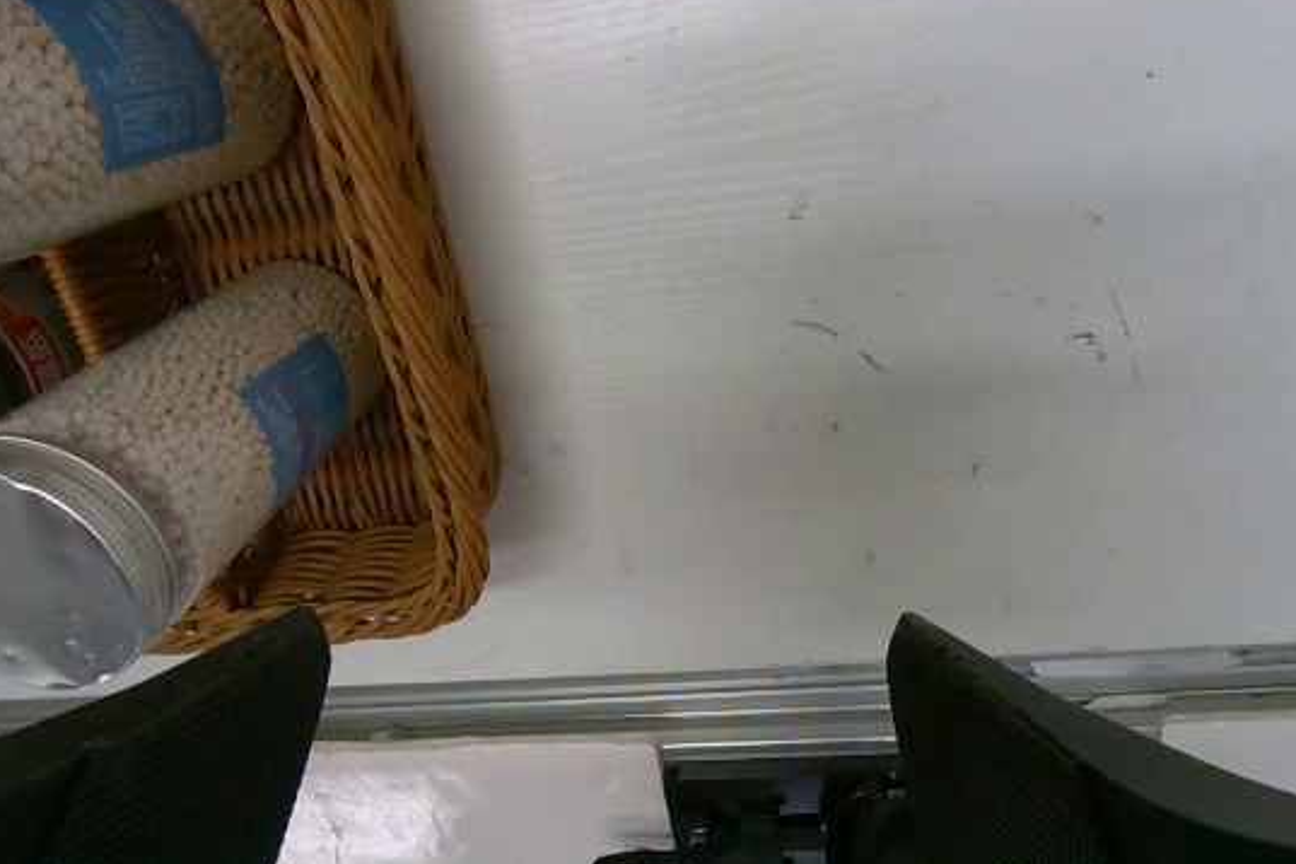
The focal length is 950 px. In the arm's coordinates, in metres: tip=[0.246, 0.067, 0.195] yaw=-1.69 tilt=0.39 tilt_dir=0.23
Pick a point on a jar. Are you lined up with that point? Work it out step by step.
Jar: pixel (68, 532)
Spot straight below the gripper: (707, 292)
Gap right in the image ≈ -0.115 m
Gap up in the image ≈ -0.008 m
Image right, in the arm's axes = (cos(yaw), sin(yaw)) = (cos(-1.69), sin(-1.69)) = (-0.119, -0.993)
Image up, in the arm's axes = (-sin(yaw), cos(yaw)) = (0.993, -0.119)
Move = gap right × image right + gap up × image up = -0.115 × (-0.119, -0.993) + (-0.008) × (0.993, -0.119) = (0.006, 0.115) m
Goal = tip + move = (0.246, 0.067) + (0.006, 0.115) = (0.252, 0.182) m
Length of the move = √(0.006² + 0.115²) = 0.115 m
Lined up (within 0.02 m)? 0.115 ≥ 0.02, so no
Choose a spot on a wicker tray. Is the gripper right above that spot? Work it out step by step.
Wicker tray: pixel (380, 544)
Spot straight below the gripper: (707, 292)
Gap right in the image ≈ -0.116 m
Gap up in the image ≈ -0.092 m
Image right, in the arm's axes = (cos(yaw), sin(yaw)) = (cos(-1.69), sin(-1.69)) = (-0.119, -0.993)
Image up, in the arm's axes = (-sin(yaw), cos(yaw)) = (0.993, -0.119)
Move = gap right × image right + gap up × image up = -0.116 × (-0.119, -0.993) + (-0.092) × (0.993, -0.119) = (-0.078, 0.126) m
Goal = tip + move = (0.246, 0.067) + (-0.078, 0.126) = (0.168, 0.193) m
Length of the move = √((-0.078)² + 0.126²) = 0.148 m
Lined up (within 0.02 m)? 0.148 ≥ 0.02, so no
